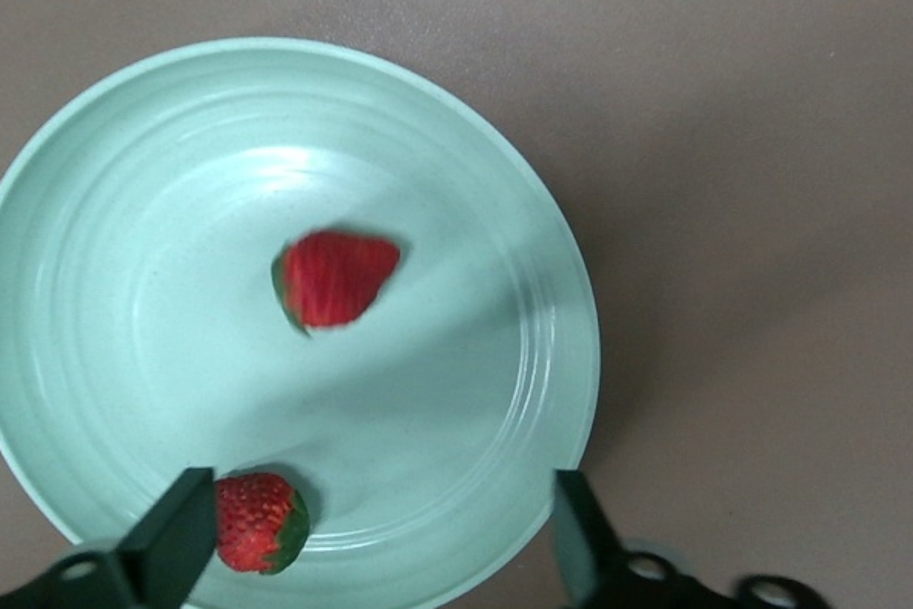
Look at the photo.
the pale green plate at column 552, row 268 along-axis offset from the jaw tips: 2.4 centimetres.
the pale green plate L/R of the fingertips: Right.
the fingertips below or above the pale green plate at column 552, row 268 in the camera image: Below.
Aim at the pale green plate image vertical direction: Up.
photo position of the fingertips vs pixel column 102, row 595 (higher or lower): Higher.
